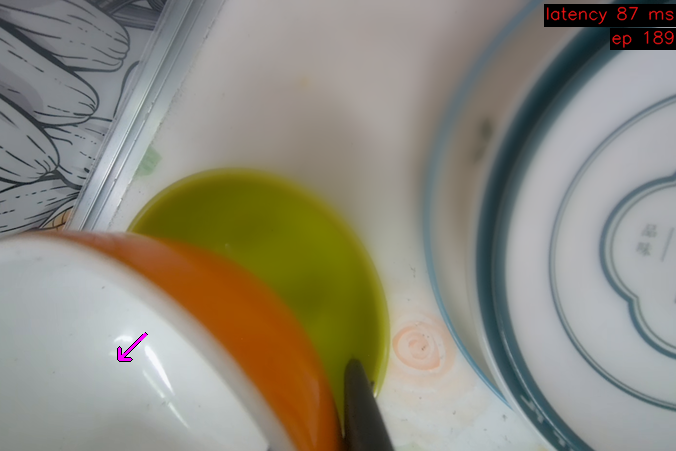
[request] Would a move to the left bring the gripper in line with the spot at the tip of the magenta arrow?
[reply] Yes.
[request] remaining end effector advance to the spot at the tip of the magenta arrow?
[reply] The spot at the tip of the magenta arrow is 1.7 cm ahead.
